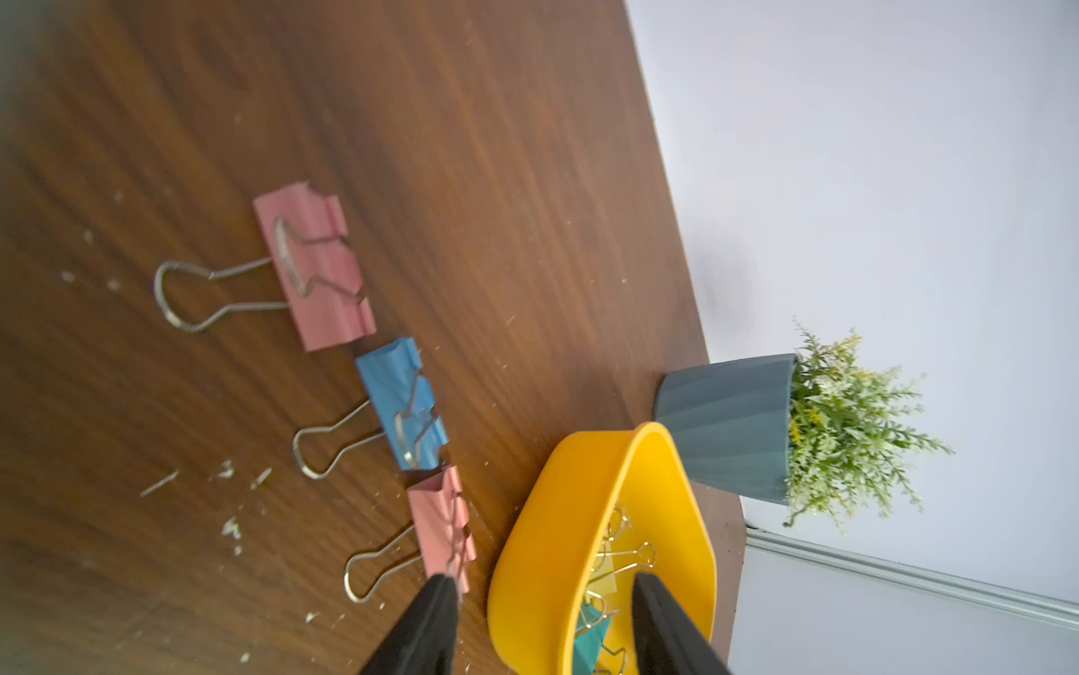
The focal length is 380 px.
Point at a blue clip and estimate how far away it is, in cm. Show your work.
Pixel: (399, 390)
Endpoints: (382, 347), (432, 469)
Size in the image = sqrt((432 - 382)**2 + (469 - 347)**2) = 132 px
Physical size ~ 5.4 cm
Depth = focal length * physical size / size in the image = 380 * 5.4 / 132 = 15.5 cm
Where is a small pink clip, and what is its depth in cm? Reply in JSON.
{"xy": [301, 219], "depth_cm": 13.0}
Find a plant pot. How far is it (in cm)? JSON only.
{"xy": [721, 404], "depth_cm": 34.8}
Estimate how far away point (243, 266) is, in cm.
13.3
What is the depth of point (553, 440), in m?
0.27
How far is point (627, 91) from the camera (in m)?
0.37
